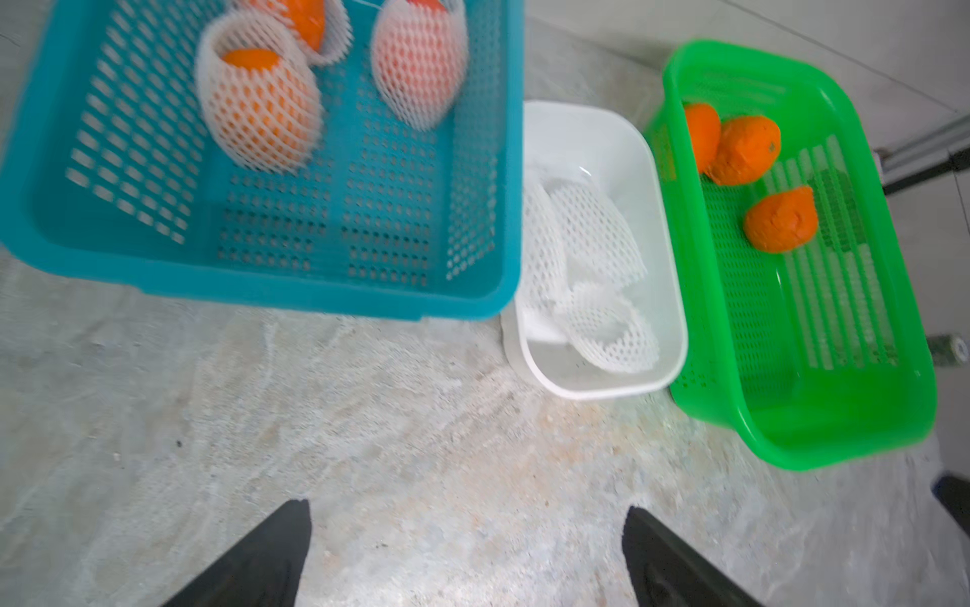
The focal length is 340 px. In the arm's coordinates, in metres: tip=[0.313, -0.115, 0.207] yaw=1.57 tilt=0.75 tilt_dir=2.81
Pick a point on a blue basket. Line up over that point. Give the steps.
Blue basket: at (389, 232)
Spot straight below the gripper: (403, 442)
Error right in the image ≈ -0.020 m
Error up in the image ≈ 0.166 m
Image right, in the arm's axes = (cos(yaw), sin(yaw)) = (cos(1.57), sin(1.57)) = (0.001, 1.000)
Image up, in the arm's axes = (-sin(yaw), cos(yaw)) = (-1.000, 0.001)
Move = error right × image right + error up × image up = -0.020 × (0.001, 1.000) + 0.166 × (-1.000, 0.001) = (-0.166, -0.020) m
Target = tip + move = (0.313, -0.115) + (-0.166, -0.020) = (0.147, -0.135) m
Length of the move = √((-0.166)² + (-0.020)²) = 0.167 m
Lined up to begin with (within 0.02 m)? 0.167 ≥ 0.02, so no
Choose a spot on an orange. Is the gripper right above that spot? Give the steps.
Orange: at (702, 115)
Spot straight below the gripper: (403, 442)
Error right in the image ≈ 0.279 m
Error up in the image ≈ 0.293 m
Image right, in the arm's axes = (cos(yaw), sin(yaw)) = (cos(1.57), sin(1.57)) = (0.001, 1.000)
Image up, in the arm's axes = (-sin(yaw), cos(yaw)) = (-1.000, 0.001)
Move = error right × image right + error up × image up = 0.279 × (0.001, 1.000) + 0.293 × (-1.000, 0.001) = (-0.293, 0.279) m
Target = tip + move = (0.313, -0.115) + (-0.293, 0.279) = (0.020, 0.164) m
Length of the move = √((-0.293)² + 0.279²) = 0.405 m
Lined up (within 0.02 m)? 0.405 ≥ 0.02, so no
